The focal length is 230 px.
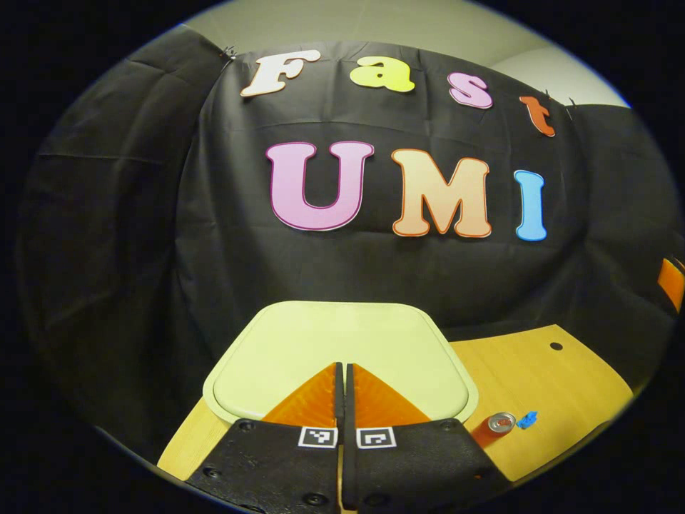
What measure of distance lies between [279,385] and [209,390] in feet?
0.173

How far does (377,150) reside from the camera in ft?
1.833

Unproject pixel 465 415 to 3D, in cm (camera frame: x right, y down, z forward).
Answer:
(7.5, 11.1, 8.8)

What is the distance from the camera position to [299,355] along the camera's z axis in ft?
0.555

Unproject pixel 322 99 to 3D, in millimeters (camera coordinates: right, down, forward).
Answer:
(-64, -543, 522)

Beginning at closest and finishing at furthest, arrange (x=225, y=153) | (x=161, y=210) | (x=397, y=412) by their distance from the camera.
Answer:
(x=397, y=412) → (x=161, y=210) → (x=225, y=153)

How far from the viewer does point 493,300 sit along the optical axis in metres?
0.665

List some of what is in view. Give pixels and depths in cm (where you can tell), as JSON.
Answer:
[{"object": "can", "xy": [497, 425]}, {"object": "pale green flat lid", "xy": [319, 343], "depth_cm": 19.2}]

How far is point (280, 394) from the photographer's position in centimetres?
11.9

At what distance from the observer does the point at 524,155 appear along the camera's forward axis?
0.516 metres

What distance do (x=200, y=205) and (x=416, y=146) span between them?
699 mm

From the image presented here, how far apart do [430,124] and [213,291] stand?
0.953 m

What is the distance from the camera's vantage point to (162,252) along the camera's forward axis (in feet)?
1.763

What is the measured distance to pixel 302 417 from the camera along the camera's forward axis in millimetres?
78

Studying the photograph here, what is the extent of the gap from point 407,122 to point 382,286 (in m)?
0.578

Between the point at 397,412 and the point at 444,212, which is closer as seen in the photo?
the point at 397,412

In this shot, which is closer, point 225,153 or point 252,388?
point 252,388

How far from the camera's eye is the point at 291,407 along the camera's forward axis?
8.5cm
